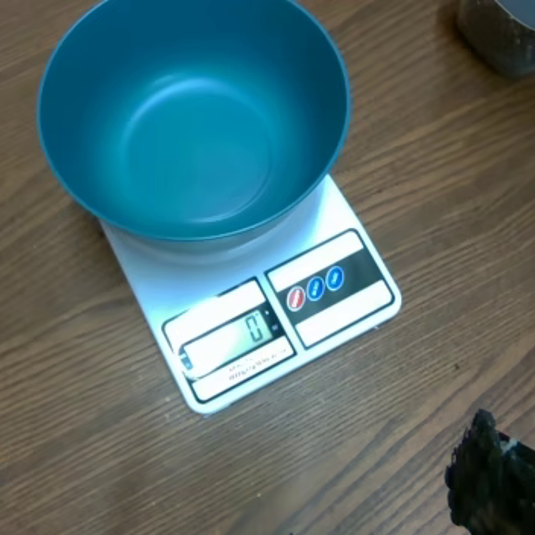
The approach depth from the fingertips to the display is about 7.5 in.
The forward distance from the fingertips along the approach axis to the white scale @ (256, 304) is 7.9 in.
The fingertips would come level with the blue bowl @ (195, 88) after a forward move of 11.2 in.
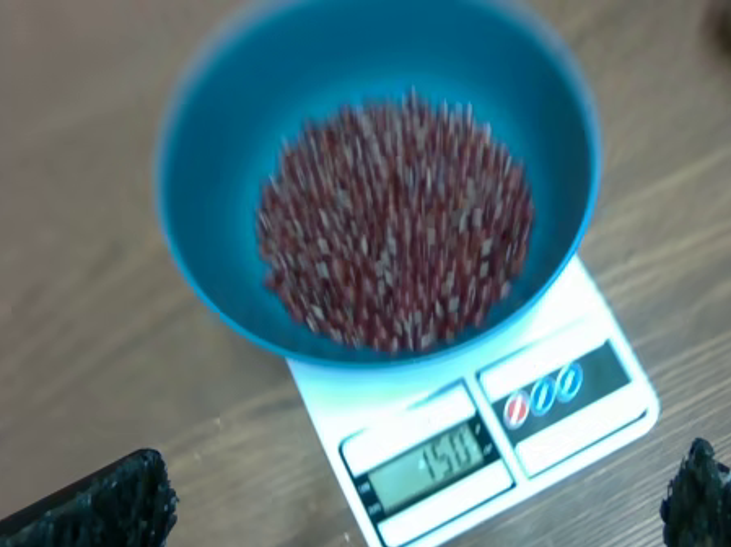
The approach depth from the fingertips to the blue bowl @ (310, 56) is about 7.8 in.
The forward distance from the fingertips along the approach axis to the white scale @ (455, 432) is 5.0 in.
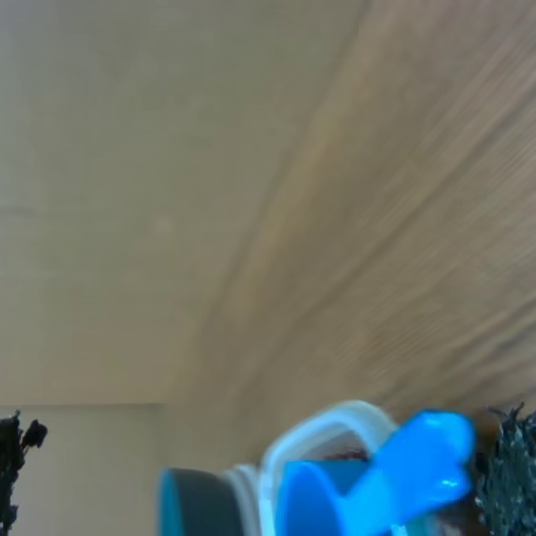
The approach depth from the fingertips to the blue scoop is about 2.9 in.
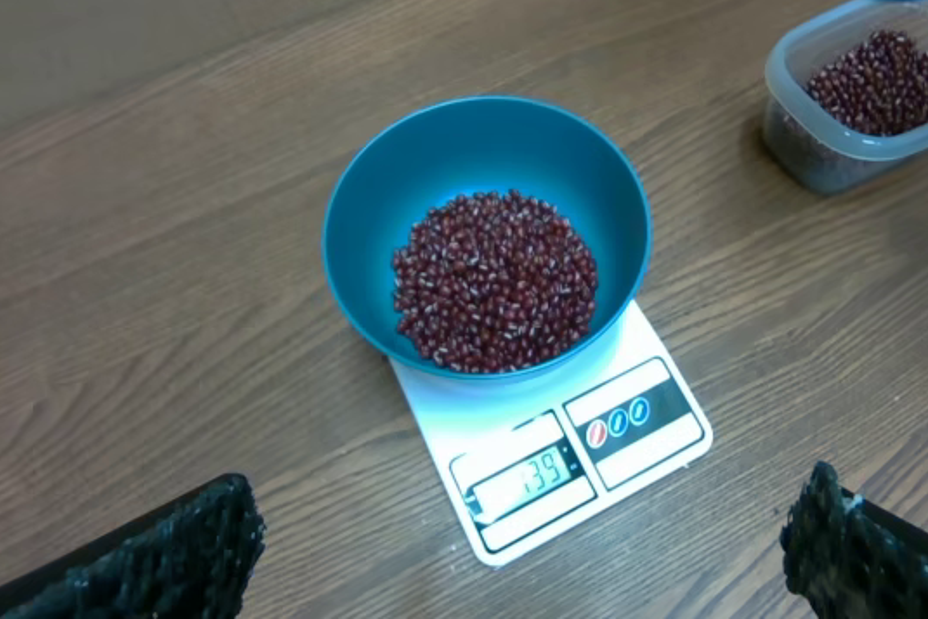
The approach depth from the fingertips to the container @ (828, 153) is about 12.1 in.
